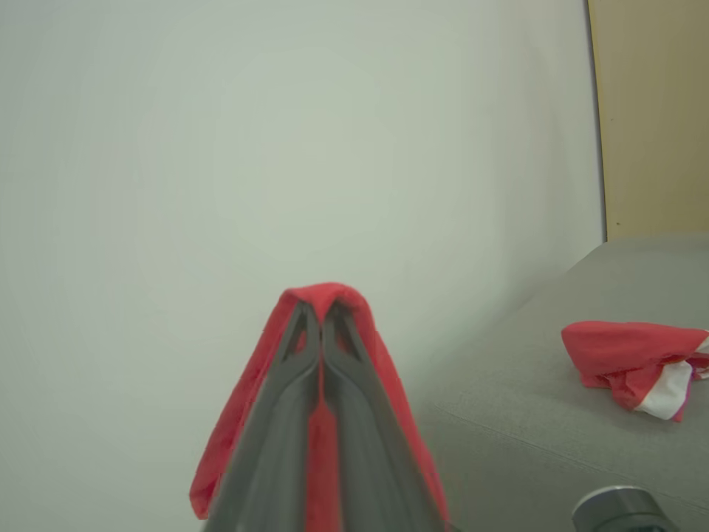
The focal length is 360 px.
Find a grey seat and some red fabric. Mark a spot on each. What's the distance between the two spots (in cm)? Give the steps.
Grey seat: pixel (535, 440), depth ~ 48.5 cm
Red fabric: pixel (620, 352), depth ~ 45.2 cm
Difference in the image plane ~ 15.8 cm
Depth difference = 48.5 - 45.2 = 3.3 cm
Distance = sqrt(difference in the image plane**2 + depth difference**2) = sqrt(15.8**2 + 3.3**2) = 16.1 cm
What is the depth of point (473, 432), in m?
0.550
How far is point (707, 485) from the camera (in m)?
0.354
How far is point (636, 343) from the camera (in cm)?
44.1
